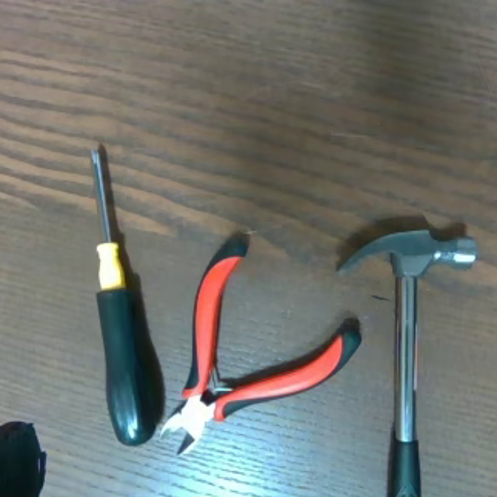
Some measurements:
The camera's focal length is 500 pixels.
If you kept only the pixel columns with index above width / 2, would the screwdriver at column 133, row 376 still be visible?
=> no
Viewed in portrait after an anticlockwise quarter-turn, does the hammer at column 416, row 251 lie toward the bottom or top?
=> top
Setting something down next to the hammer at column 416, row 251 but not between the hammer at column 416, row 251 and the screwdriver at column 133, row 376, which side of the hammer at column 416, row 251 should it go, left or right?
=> right
